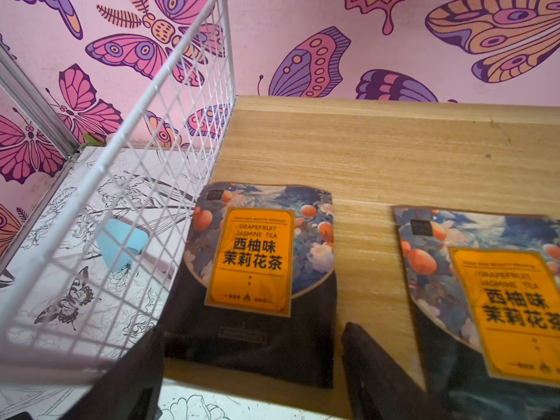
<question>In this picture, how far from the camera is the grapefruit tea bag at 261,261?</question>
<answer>Approximately 0.116 m</answer>
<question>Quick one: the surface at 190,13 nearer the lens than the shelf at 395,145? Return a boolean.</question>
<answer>False</answer>
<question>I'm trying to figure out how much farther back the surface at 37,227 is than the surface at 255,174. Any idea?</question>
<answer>Approximately 0.229 m</answer>
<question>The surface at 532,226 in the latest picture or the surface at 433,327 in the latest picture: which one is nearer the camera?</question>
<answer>The surface at 433,327 in the latest picture</answer>
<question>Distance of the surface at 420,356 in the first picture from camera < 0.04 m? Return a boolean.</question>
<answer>False</answer>
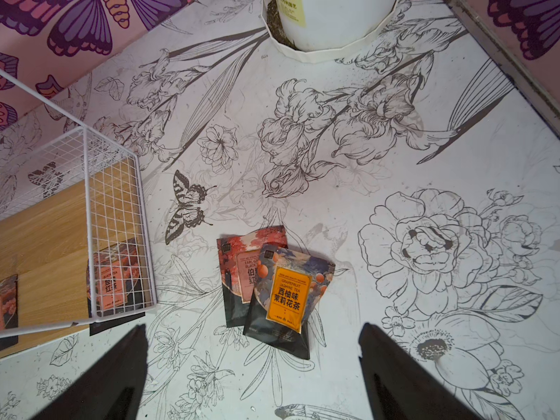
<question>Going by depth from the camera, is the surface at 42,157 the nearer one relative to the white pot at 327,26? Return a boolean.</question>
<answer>False</answer>
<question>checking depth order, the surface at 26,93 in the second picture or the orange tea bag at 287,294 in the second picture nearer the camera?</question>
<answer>The orange tea bag at 287,294 in the second picture</answer>
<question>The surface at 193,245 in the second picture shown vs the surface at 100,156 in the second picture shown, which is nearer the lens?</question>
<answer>The surface at 193,245 in the second picture shown</answer>
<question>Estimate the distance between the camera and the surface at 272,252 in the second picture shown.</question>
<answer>Approximately 0.254 m</answer>
